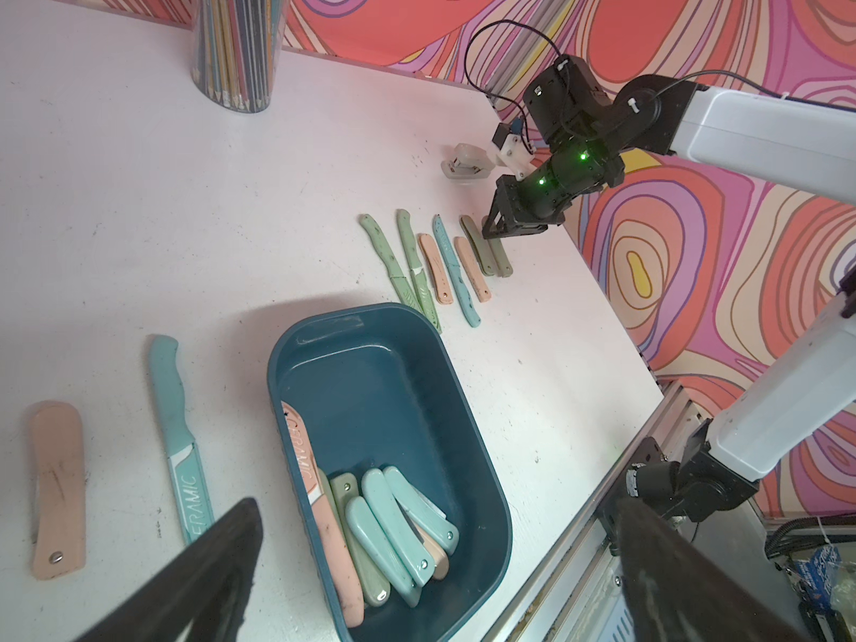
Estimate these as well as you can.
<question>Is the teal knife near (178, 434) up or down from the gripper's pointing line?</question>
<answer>down</answer>
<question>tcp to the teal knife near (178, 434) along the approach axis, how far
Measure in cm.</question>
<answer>13.6 cm</answer>
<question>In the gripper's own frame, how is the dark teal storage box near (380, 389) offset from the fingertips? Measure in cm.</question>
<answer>5.5 cm to the left; 13.7 cm down; 22.9 cm forward</answer>
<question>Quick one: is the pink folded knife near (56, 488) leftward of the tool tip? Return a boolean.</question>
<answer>true</answer>
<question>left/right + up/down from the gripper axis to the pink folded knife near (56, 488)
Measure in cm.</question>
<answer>23.5 cm to the left; 10.1 cm down</answer>
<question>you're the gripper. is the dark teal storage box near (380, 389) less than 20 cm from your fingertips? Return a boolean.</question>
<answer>false</answer>
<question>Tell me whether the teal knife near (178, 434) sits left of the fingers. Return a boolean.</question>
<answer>true</answer>
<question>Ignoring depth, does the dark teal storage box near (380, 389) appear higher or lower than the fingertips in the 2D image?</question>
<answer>higher</answer>
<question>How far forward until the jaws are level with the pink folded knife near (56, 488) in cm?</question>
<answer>9.1 cm</answer>
